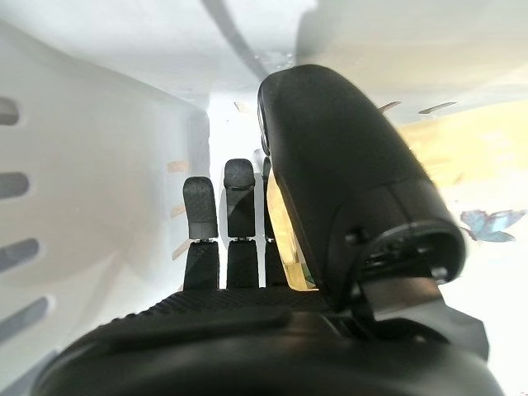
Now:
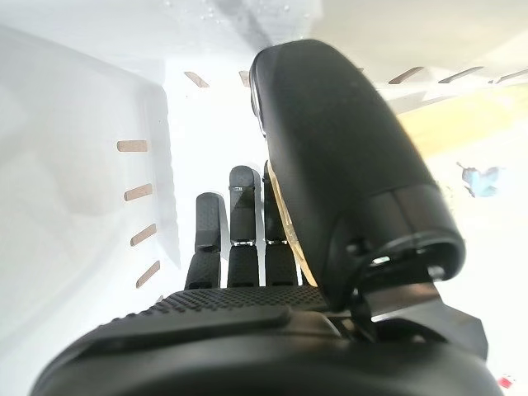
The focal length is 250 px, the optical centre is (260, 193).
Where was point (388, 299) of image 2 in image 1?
on the gripper
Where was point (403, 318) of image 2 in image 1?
on the gripper
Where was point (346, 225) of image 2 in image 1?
on the gripper
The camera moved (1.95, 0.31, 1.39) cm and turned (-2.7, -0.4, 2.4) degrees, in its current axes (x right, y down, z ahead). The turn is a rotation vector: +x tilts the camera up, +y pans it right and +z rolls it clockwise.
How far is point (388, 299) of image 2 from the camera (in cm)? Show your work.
Same point in image 1: it moves with the camera, so can't triangulate
Depth by eye ≈ 4.9 cm
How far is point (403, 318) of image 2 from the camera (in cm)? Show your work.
Same point in image 1: it moves with the camera, so can't triangulate
Depth by eye ≈ 4.7 cm
